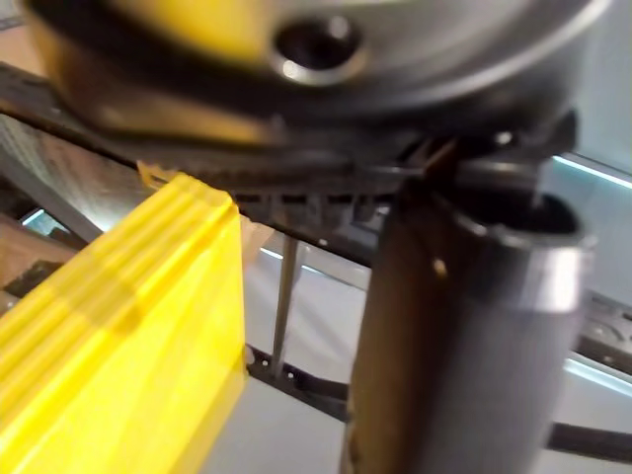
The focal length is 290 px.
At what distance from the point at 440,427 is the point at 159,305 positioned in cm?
17.9

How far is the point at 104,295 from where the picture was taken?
6.03 inches

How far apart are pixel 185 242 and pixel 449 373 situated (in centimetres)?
17.4

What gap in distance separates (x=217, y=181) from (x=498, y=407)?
0.066 meters

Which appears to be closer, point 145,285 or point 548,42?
point 548,42

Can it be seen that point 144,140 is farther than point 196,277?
No

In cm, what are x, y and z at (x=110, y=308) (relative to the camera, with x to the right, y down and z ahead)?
(-11.0, 2.7, 15.0)

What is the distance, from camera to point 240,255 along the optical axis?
27.8 centimetres

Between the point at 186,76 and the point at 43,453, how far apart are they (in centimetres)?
18.6

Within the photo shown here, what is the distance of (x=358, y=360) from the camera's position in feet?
0.241

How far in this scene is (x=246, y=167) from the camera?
0.054m

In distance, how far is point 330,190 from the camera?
0.063 meters

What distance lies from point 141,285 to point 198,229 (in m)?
0.048

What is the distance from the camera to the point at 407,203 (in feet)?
0.184

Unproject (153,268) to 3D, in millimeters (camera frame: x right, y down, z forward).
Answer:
(-98, 8, 168)

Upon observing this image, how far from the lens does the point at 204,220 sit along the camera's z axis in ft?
0.644

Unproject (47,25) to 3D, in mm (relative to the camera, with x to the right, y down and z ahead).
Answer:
(-36, -30, 37)

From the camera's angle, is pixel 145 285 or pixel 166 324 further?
pixel 166 324

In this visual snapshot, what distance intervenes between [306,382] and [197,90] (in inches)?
24.61

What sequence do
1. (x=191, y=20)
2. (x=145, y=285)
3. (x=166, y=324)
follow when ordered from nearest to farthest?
(x=191, y=20) → (x=145, y=285) → (x=166, y=324)

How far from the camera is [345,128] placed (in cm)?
4.7

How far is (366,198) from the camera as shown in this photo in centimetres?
7.2

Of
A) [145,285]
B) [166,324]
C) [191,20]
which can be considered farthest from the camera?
[166,324]
